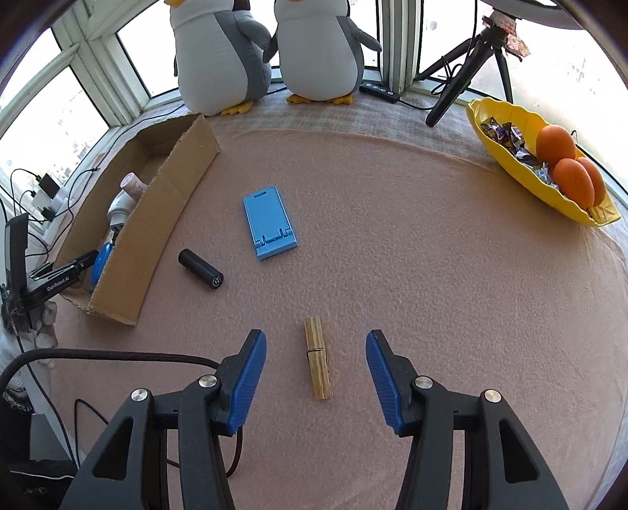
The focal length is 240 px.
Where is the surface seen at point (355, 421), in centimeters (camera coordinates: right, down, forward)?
(2.8, 10.5, 14.8)

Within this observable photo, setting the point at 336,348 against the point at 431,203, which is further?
the point at 431,203

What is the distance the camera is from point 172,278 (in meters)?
0.213

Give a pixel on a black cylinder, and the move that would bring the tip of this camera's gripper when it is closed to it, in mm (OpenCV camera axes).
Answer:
[201,269], offset (-100, -40, 67)

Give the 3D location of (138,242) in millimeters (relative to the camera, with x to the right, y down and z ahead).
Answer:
(-169, -29, 186)

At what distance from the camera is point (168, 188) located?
21.0 cm

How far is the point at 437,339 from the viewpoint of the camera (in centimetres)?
16.3

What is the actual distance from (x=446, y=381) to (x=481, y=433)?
0.113 m

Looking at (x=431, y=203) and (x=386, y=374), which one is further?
(x=431, y=203)

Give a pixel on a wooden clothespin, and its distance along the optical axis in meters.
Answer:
[318, 357], 0.160 meters

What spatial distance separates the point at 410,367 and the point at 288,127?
319 millimetres

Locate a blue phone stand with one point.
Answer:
(269, 221)

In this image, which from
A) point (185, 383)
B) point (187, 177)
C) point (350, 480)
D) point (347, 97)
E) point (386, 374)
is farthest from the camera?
point (347, 97)

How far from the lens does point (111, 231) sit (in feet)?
0.783

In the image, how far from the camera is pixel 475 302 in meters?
0.169

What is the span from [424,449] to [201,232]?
252 millimetres

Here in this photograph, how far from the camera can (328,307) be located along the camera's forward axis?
18.5 cm

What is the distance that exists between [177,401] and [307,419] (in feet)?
0.371

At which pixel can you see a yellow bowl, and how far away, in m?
[506, 156], 0.174 m

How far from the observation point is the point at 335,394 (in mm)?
158

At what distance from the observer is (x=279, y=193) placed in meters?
0.235
